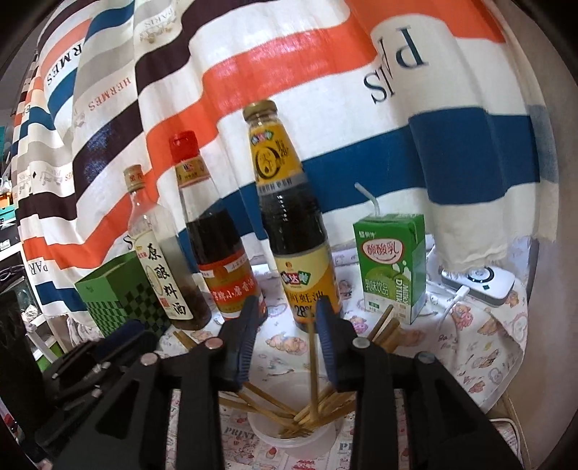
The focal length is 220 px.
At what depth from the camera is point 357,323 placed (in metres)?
0.225

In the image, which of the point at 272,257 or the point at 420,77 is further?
the point at 272,257

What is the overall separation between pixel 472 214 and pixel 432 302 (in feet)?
0.435

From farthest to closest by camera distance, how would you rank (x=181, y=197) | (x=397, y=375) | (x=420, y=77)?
(x=181, y=197) → (x=420, y=77) → (x=397, y=375)

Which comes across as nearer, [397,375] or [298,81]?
[397,375]

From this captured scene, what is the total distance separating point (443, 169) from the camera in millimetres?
114

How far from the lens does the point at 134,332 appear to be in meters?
0.146

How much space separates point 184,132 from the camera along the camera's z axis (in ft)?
0.684

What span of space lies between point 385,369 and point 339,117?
0.711ft

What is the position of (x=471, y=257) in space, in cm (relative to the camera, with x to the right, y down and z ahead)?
(13.2, 0.9, 11.9)

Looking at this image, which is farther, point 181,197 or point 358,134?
point 181,197

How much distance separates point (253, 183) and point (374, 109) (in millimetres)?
151

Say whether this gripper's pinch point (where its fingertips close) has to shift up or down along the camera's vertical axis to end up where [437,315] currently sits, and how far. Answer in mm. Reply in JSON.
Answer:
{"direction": "down", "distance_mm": 39}

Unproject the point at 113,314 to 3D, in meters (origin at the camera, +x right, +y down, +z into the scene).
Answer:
(-0.271, 0.110, 0.254)

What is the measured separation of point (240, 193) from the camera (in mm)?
240

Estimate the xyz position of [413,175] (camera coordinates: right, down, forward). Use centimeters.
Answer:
(12.8, -7.0, 19.1)

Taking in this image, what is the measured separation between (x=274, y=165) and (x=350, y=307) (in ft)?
0.610

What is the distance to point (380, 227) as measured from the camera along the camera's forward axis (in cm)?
19.0

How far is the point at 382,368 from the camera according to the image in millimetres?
63

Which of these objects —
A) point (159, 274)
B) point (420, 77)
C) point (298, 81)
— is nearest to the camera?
point (420, 77)

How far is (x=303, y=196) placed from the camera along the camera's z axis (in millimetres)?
192

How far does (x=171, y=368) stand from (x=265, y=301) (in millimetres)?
256

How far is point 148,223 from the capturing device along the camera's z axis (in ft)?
0.806

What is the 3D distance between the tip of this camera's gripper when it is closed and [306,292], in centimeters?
8.6

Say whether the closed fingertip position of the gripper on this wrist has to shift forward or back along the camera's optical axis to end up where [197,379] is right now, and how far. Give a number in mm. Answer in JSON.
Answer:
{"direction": "back", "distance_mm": 71}

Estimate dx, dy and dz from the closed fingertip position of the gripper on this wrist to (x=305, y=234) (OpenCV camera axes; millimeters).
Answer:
(15, -46, 68)

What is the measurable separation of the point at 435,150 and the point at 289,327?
0.235 meters
